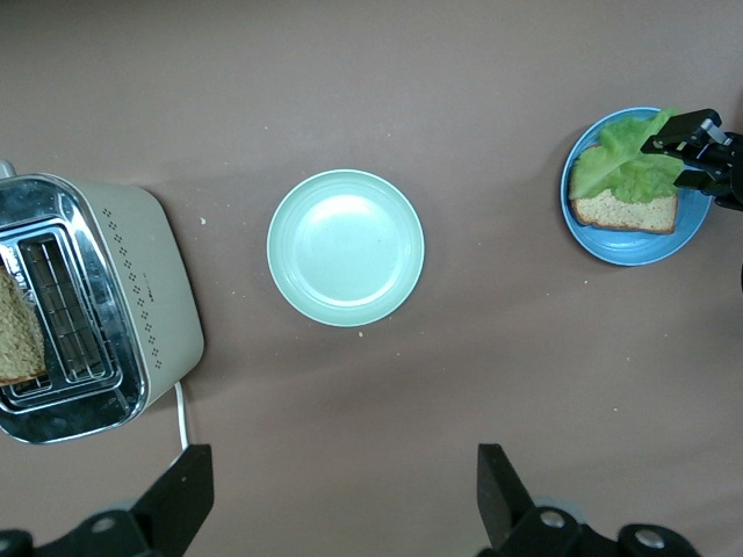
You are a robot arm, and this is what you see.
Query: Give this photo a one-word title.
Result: Breakfast
Query: Where is the mint green plate near <345, 246> left-right relative to the gripper fingers, and how far (cm)? Round it.
Result: 3 left
Query: by how far is the mint green plate near <345, 246> above or below the gripper axis in the wrist cam image
Use cm. Round it.
Result: 7 up
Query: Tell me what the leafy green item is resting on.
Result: A slice of bread
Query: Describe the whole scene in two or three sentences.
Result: A plain brownish-grey tabletop holds a white and chrome toaster with bread in one slot, an empty mint green plate, and a blue plate with bread and lettuce. A black robotic gripper reaches in at the right over the blue plate, and two dark gripper fingers show along the bottom edge. A few small crumbs are scattered on the table.
Query: What forward distance along the gripper's pointing direction separates the fingertips from the mint green plate near <345, 246> (cm)? Round it. Digits only.
Result: 43
